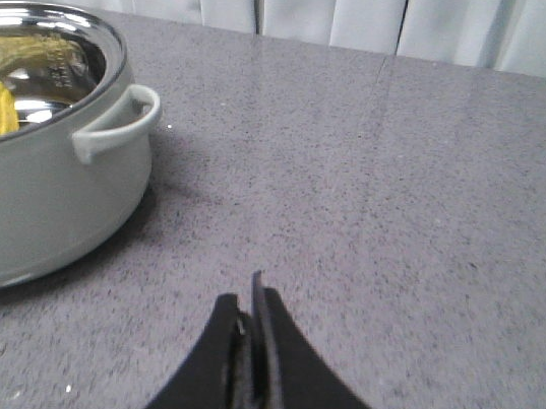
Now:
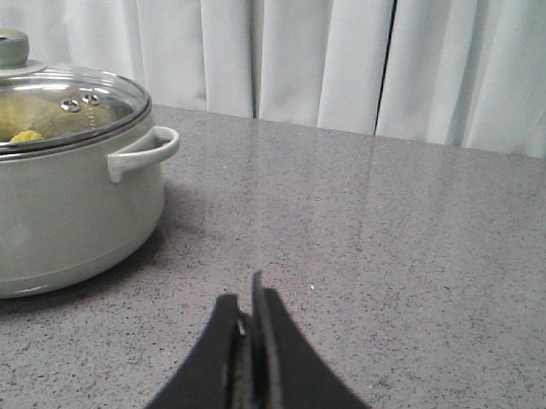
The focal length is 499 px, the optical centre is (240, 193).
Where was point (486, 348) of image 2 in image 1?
[513, 346]
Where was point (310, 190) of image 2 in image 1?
[320, 134]
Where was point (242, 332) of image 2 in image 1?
on the gripper
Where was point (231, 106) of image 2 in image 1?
[230, 18]
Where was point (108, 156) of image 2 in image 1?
[75, 135]
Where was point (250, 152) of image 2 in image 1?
[253, 82]
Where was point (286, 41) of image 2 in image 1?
out of view
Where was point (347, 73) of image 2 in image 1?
out of view
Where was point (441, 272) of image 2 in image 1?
[466, 244]
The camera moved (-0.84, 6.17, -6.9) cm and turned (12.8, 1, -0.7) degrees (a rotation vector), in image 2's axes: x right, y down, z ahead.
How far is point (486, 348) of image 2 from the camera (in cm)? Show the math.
Same point in image 1: (513, 346)
Lens distortion: small
Without the rotation = (513, 346) rotated by (-12.8, -1, 0.7) degrees = (526, 481)
Shift in y = 481 - 348 = 133 px
Pixels from centre = 481 - 193 = 288 px
Depth = (focal length * move down - pixels from centre * move ahead) / shift = (499 * 6.17 - 288 * (-6.9)) / 133 = (3078.83 - (-1987.2)) / 133 = 5066.03 / 133 = 38.1 cm
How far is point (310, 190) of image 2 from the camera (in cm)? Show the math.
Same point in image 1: (320, 134)
Lens distortion: small
Without the rotation = (320, 134) rotated by (-12.8, -1, 0.7) degrees = (311, 247)
Shift in y = 247 - 190 = 57 px
Pixels from centre = 247 - 193 = 54 px
Depth = (focal length * move down - pixels from centre * move ahead) / shift = (499 * 6.17 - 54 * (-6.9)) / 57 = (3078.83 - (-372.6)) / 57 = 3451.43 / 57 = 60.6 cm
